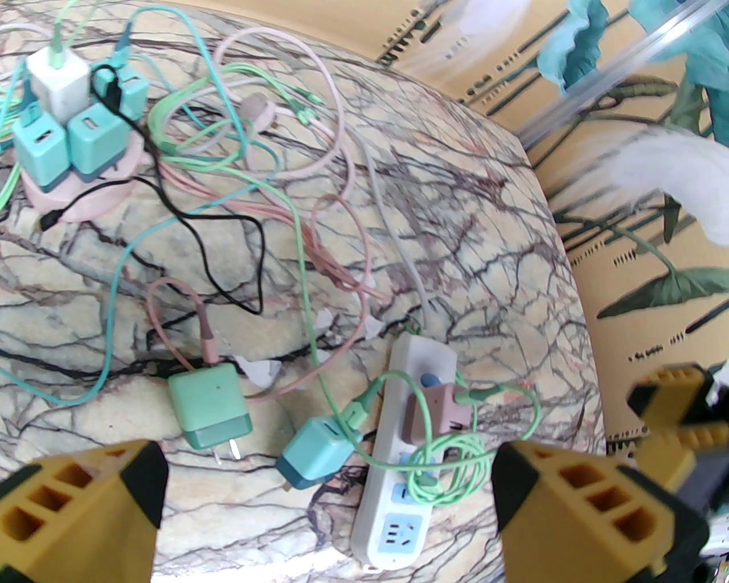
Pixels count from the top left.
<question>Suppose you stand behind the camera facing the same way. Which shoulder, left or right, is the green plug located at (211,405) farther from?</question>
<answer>Right</answer>
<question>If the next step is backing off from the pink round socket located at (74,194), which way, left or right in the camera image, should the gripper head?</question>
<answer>Right</answer>
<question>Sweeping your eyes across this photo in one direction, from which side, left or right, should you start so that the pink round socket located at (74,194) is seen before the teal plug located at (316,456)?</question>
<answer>Left</answer>
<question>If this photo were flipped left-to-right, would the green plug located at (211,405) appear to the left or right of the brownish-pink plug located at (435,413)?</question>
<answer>Right</answer>
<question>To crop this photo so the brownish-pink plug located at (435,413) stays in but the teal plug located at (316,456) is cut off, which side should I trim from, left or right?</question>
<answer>Left</answer>
